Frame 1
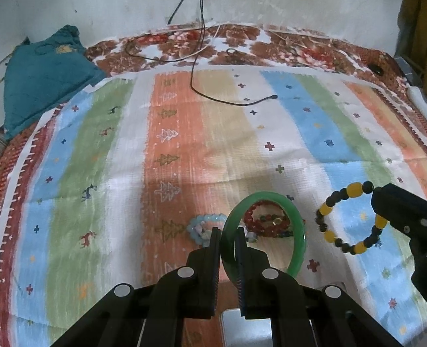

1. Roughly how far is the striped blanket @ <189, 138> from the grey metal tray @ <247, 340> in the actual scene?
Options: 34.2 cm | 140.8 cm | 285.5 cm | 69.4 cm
34.2 cm
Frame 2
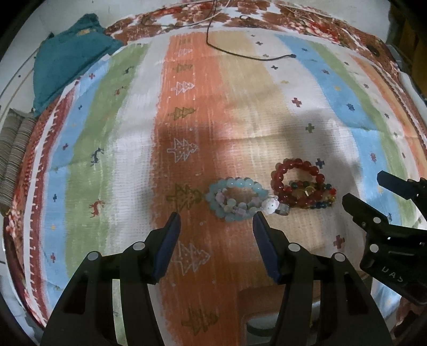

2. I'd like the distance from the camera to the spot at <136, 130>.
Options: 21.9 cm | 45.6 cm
21.9 cm
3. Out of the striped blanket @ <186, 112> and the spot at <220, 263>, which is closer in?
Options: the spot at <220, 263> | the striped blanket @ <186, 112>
the spot at <220, 263>
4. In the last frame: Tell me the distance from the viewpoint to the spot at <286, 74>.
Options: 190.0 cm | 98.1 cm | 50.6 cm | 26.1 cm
26.1 cm
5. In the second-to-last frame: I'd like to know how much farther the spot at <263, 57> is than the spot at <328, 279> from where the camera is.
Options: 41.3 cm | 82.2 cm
41.3 cm
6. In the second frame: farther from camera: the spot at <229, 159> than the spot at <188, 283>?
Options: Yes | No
Yes
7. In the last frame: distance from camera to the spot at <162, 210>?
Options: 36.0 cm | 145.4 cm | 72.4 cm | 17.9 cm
17.9 cm
